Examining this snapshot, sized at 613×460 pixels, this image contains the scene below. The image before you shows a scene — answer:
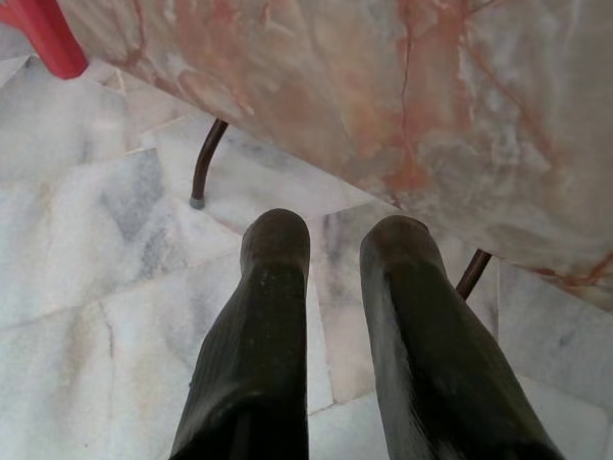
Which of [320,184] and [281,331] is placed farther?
[320,184]

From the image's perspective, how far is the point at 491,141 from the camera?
363mm

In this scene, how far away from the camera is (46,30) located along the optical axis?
77.1cm

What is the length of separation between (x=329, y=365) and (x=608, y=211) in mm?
437

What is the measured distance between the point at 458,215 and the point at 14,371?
693mm

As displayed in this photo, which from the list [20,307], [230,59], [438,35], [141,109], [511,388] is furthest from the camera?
[141,109]

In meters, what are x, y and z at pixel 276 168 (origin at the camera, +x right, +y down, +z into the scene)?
(-0.056, -0.119, 0.787)

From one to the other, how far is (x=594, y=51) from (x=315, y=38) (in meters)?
0.22

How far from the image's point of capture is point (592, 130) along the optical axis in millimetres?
309

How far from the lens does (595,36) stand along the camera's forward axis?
0.26 metres

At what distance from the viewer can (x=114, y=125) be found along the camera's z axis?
2.663 ft

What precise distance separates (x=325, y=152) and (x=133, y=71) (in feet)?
1.06

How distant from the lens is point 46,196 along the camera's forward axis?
747 mm

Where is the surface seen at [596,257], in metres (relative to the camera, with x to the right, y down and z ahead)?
(0.290, 0.027, 0.405)

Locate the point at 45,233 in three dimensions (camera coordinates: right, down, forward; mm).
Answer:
(-462, 5, 718)

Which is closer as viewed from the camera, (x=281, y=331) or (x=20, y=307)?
(x=281, y=331)

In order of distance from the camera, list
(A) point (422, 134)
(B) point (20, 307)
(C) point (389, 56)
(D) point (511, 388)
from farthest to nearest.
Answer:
1. (B) point (20, 307)
2. (A) point (422, 134)
3. (C) point (389, 56)
4. (D) point (511, 388)

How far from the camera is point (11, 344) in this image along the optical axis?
645 mm

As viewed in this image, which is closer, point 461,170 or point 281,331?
point 281,331

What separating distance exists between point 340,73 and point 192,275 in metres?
0.44

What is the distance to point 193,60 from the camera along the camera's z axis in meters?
0.49

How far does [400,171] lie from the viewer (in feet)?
1.49

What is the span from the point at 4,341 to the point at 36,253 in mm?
148
